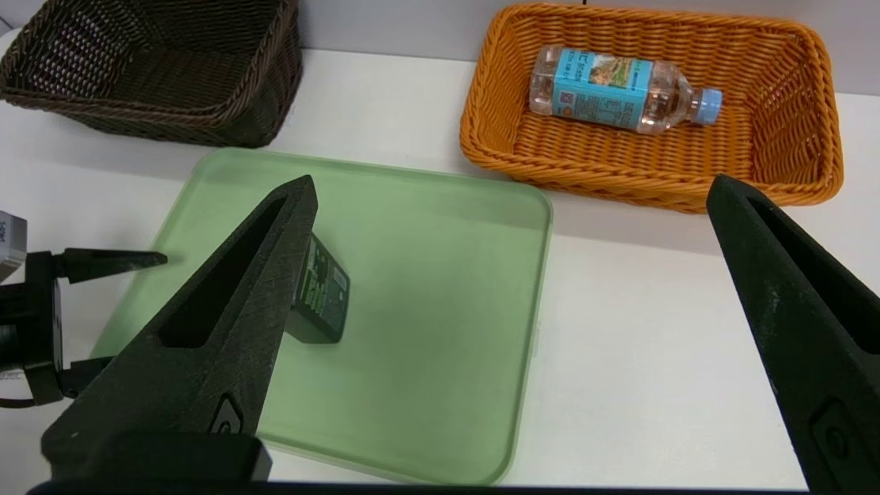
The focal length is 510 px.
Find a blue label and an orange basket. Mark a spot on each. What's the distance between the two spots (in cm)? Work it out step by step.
Blue label: at (600, 81), depth ≈ 47.2 cm
Orange basket: at (755, 57), depth ≈ 48.1 cm
Difference in the image plane ≈ 15.1 cm
Depth difference = 48.1 - 47.2 = 0.9 cm
Straight-line distance = sqrt(difference in the image plane^2 + depth difference^2) = sqrt(15.1^2 + 0.9^2) = 15.1 cm
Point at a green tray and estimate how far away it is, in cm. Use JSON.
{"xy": [393, 402], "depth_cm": 41.4}
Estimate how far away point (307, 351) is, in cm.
44.4
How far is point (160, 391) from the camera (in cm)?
6.5
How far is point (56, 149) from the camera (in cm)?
60.4
